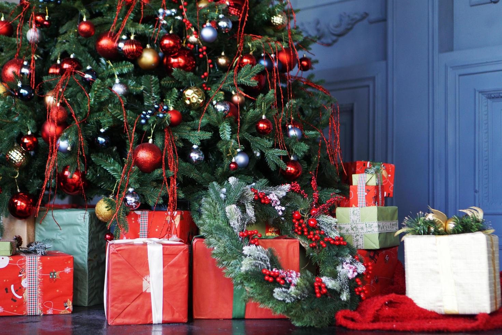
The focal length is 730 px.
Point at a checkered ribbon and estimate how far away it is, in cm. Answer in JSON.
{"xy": [32, 284], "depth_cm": 194.3}
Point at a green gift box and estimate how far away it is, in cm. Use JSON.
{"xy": [79, 246], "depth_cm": 208.8}
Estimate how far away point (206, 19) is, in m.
2.246
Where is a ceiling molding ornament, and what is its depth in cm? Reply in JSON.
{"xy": [332, 28], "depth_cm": 298.3}
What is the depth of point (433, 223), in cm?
187.2
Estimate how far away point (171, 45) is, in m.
2.148
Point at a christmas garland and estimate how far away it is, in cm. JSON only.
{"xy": [266, 266], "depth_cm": 182.4}
